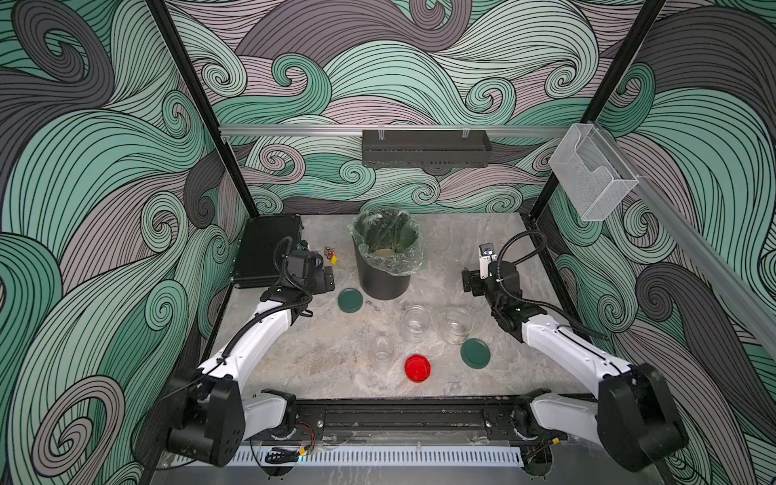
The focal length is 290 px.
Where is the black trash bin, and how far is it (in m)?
(379, 283), 0.953 m
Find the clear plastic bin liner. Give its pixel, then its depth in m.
(390, 241), 1.009 m
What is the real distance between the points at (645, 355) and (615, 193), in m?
0.426
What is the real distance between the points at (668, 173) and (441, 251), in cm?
65.3
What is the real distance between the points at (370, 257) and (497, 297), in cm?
32.9
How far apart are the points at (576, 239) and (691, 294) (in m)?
0.397
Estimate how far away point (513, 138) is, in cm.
101.5
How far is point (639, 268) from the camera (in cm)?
78.1
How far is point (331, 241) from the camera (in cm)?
114.5
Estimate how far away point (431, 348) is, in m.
0.881
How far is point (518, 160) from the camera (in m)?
1.087
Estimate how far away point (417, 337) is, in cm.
86.6
